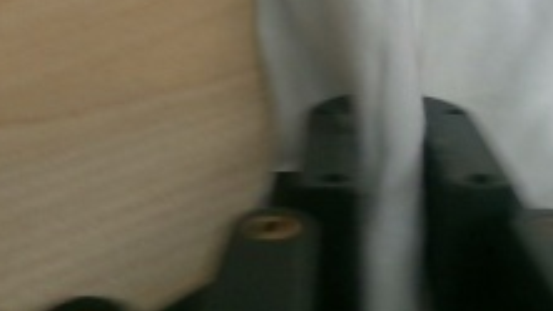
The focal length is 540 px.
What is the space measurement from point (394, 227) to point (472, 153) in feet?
0.06

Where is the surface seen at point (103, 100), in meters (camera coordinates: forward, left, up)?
(0.120, 0.037, 0.012)

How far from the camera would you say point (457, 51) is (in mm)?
105

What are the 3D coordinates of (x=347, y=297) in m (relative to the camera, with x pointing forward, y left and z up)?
(0.076, -0.010, -0.020)

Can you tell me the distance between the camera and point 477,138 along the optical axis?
85mm

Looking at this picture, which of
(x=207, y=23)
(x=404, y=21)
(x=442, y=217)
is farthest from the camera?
(x=207, y=23)

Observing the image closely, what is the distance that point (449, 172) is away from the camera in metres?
0.08

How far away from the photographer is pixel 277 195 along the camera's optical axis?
0.08 m

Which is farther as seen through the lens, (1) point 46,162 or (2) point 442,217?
(1) point 46,162

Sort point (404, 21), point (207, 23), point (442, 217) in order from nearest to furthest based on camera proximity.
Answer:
1. point (442, 217)
2. point (404, 21)
3. point (207, 23)

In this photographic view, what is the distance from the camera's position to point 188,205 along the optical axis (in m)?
0.11

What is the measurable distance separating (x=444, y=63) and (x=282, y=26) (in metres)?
0.03

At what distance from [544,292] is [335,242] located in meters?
0.03

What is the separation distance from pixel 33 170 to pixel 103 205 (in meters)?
0.02

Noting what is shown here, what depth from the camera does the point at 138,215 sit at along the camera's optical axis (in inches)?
4.34

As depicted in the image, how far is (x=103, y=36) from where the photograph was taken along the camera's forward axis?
0.13 metres

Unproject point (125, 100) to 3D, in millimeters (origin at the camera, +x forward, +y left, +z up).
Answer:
(120, 32, 12)

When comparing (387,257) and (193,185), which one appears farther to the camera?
(193,185)

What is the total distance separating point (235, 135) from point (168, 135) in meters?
0.01

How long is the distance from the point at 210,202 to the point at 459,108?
52mm

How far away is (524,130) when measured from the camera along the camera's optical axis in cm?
9.6

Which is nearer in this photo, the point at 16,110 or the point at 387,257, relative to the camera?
the point at 387,257

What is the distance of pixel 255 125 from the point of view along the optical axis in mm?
115
